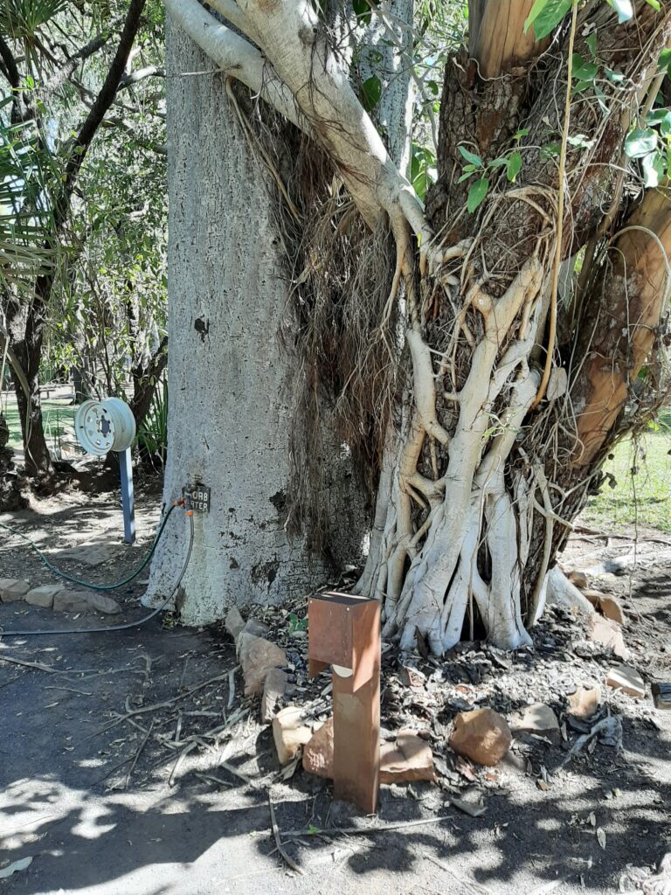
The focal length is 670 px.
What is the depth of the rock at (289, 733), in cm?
249.5
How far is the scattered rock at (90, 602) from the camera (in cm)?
390.2
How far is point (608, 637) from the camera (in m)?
3.30
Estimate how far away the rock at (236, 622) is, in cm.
348.5
